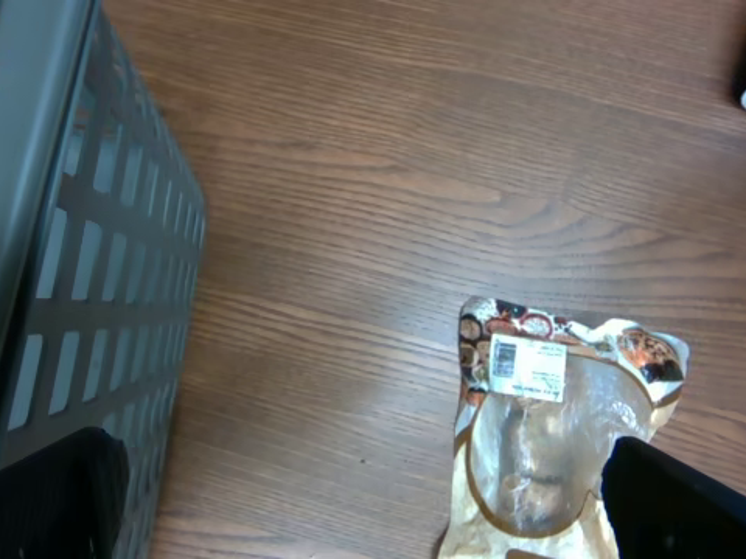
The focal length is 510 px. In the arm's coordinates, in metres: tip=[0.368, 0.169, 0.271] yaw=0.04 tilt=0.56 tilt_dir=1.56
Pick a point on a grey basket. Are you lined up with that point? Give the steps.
Grey basket: at (33, 233)
Spot straight below the gripper: (347, 364)
Gap right in the picture ≈ -0.068 m
Gap up in the picture ≈ 0.044 m
Picture right, in the arm's axes = (cos(yaw), sin(yaw)) = (cos(0.04), sin(0.04)) = (0.999, 0.040)
Picture up, in the arm's axes = (-sin(yaw), cos(yaw)) = (-0.040, 0.999)
Move = gap right × picture right + gap up × picture up = -0.068 × (0.999, 0.040) + 0.044 × (-0.040, 0.999) = (-0.070, 0.041) m
New position = tip + move = (0.368, 0.169) + (-0.070, 0.041) = (0.298, 0.210) m
Length of the move = √((-0.070)² + 0.041²) = 0.081 m
Lined up (within 0.02 m)? 0.081 ≥ 0.02, so no
